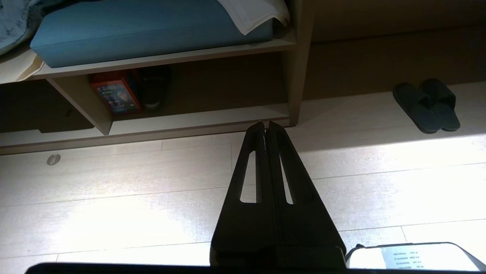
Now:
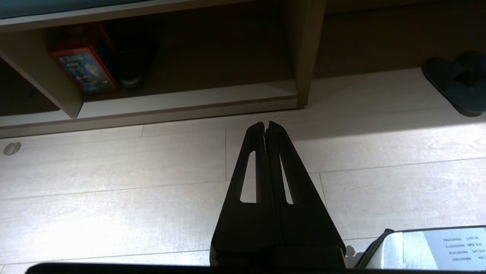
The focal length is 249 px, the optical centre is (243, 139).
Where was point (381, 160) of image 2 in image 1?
[356, 170]
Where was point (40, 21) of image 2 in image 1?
[94, 68]
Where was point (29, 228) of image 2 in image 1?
[75, 225]
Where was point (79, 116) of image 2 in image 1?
[110, 133]
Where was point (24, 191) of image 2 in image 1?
[67, 195]
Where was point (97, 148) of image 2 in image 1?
[125, 159]
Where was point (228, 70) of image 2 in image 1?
[233, 94]
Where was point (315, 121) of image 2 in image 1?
[304, 137]
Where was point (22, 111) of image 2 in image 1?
[62, 129]
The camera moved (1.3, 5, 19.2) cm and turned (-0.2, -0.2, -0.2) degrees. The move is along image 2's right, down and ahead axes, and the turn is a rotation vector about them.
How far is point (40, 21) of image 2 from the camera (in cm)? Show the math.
Match in image 1: (94, 68)
Lens distortion: small
Without the rotation = (94, 68) rotated by (0.2, 0.2, 0.2) degrees = (95, 67)
Shift in x = 95 - 40 = 55 px
Pixels from centre = 95 - 243 = -148 px
Depth = (focal length · move right - pixels from centre · move ahead) / shift = (249 · 1.3 - (-148) · 19.2) / 55 = (323.7 - (-2841.6)) / 55 = 3165.3 / 55 = 57.6 cm
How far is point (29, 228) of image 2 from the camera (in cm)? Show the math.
Match in image 1: (75, 225)
Lens distortion: small
Without the rotation = (75, 225) rotated by (0.2, 0.2, 0.2) degrees = (76, 223)
Shift in x = 76 - 29 = 47 px
Pixels from centre = 76 - 243 = -167 px
Depth = (focal length · move right - pixels from centre · move ahead) / shift = (249 · 1.3 - (-167) · 19.2) / 47 = (323.7 - (-3206.4)) / 47 = 3530.1 / 47 = 75.1 cm
